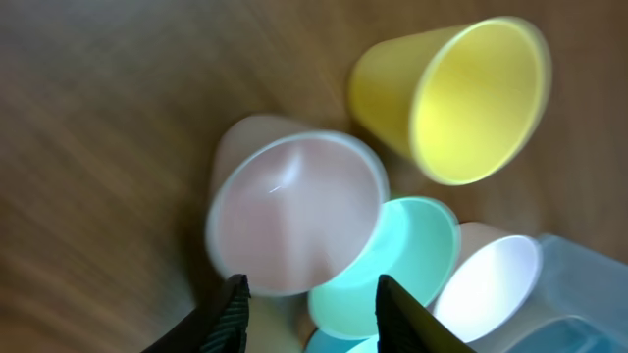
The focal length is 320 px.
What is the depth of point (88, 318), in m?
0.207
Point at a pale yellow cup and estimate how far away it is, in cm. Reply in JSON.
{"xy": [449, 83], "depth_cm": 19.6}
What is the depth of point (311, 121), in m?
0.208
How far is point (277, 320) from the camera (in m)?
0.266
